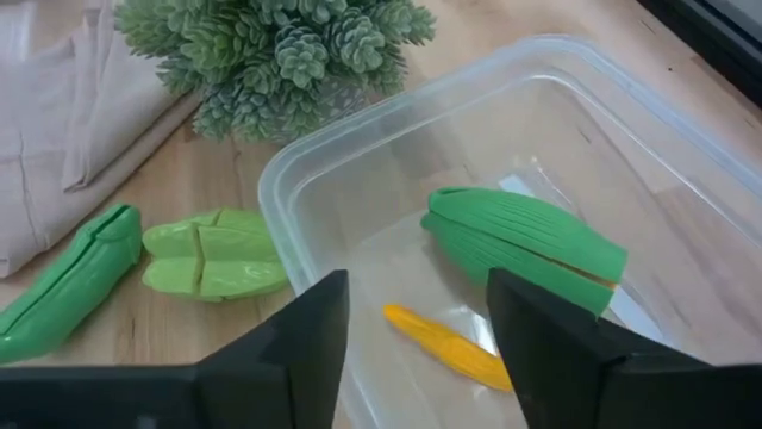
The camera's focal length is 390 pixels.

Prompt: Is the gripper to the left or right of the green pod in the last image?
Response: right

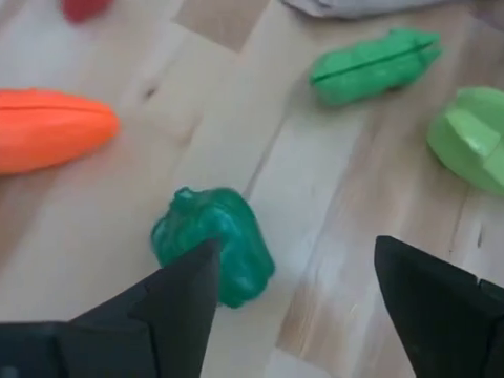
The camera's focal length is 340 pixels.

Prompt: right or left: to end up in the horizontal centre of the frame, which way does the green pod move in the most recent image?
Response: left

